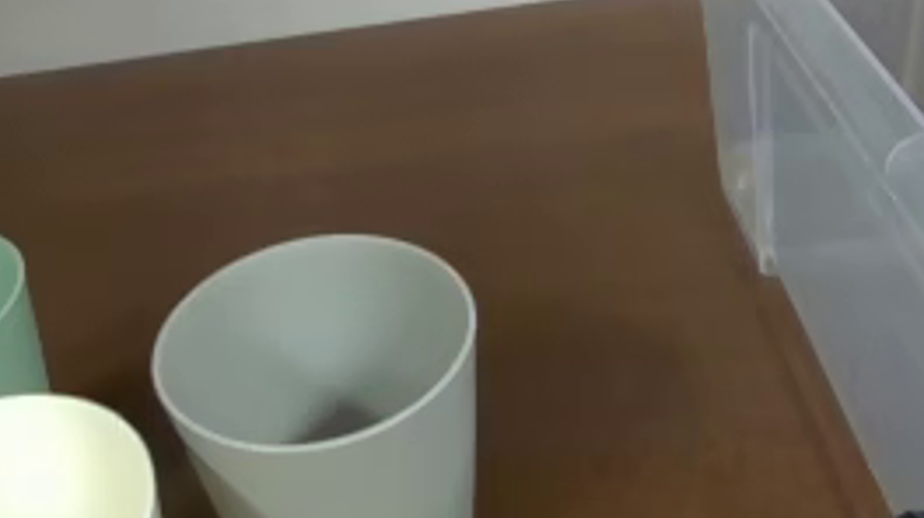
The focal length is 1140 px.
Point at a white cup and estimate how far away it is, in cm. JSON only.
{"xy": [316, 344], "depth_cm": 31.0}
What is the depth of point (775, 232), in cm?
37.6
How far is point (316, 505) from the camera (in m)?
0.246
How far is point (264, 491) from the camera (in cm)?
24.6
